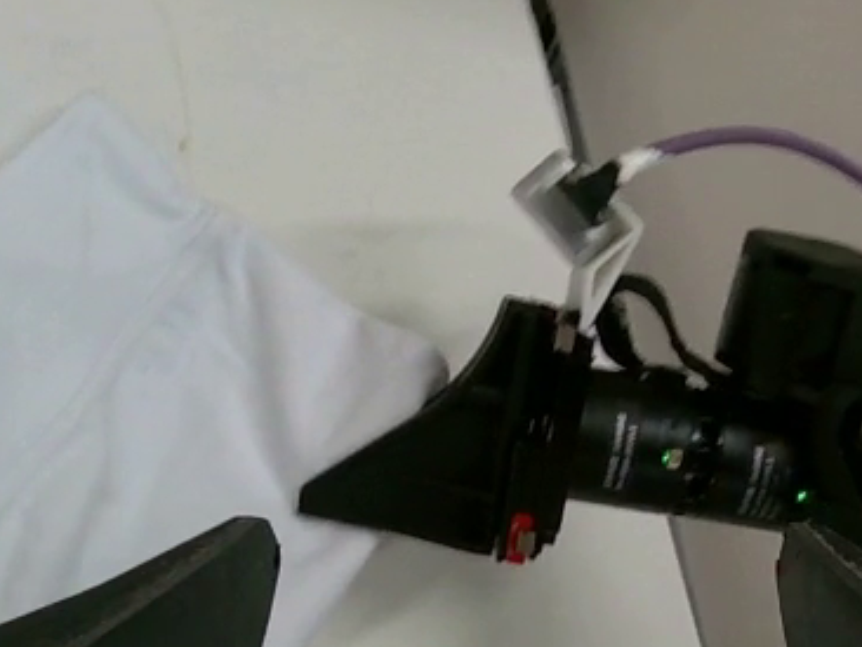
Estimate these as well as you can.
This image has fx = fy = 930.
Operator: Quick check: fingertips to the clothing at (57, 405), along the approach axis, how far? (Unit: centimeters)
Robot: around 14.3 centimeters
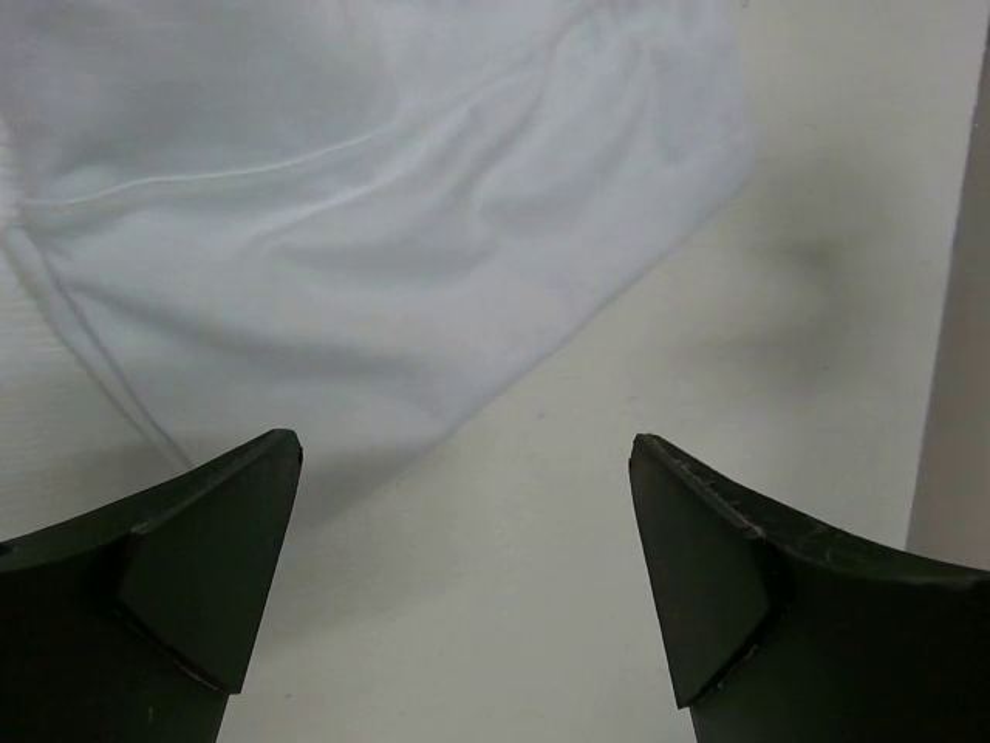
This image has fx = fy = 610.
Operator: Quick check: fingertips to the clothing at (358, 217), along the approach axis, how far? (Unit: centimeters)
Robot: around 12.1 centimeters
